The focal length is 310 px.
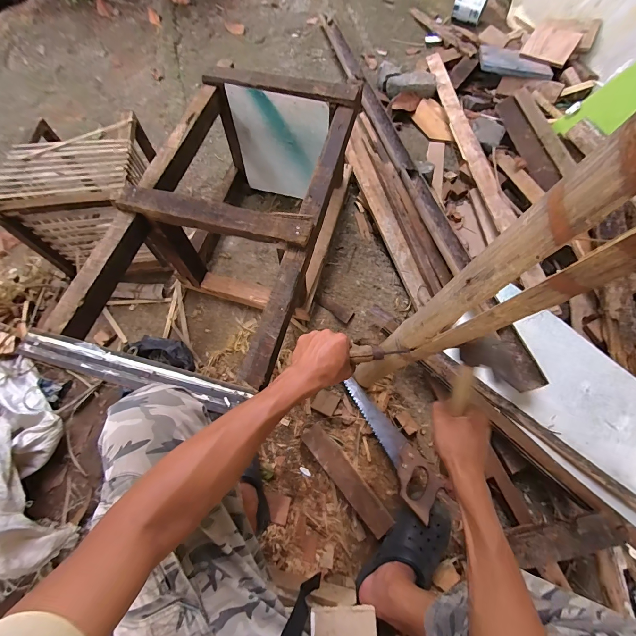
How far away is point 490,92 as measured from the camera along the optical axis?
1.26 meters

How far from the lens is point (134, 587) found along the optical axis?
0.26 metres

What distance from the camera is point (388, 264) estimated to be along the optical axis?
1.01 metres

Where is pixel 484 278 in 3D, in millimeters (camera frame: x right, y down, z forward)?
(168, -39, 318)

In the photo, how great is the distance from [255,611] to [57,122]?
179.4cm

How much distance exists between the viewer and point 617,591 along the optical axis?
66.0cm

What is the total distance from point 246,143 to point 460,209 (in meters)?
0.73

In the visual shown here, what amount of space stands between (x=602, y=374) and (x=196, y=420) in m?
0.92

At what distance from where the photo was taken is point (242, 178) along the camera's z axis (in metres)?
1.11

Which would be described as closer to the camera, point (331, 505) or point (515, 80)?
point (331, 505)

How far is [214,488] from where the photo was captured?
330mm

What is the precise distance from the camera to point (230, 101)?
876 millimetres

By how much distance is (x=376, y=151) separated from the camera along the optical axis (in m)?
1.11

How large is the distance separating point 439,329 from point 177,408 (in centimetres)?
35.6

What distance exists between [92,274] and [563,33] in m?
1.69

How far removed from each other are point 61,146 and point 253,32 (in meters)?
1.19

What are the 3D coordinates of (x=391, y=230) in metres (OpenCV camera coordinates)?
(0.236, -0.277, 1.009)

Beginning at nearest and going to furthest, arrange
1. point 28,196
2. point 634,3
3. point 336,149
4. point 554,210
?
1. point 554,210
2. point 336,149
3. point 28,196
4. point 634,3

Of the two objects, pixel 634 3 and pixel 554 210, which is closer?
pixel 554 210

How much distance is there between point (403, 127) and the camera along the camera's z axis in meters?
1.26

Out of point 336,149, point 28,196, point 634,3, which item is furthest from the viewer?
point 634,3

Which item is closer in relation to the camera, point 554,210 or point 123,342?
point 554,210

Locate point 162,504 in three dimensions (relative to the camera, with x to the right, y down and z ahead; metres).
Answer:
(-0.149, 0.178, 0.296)
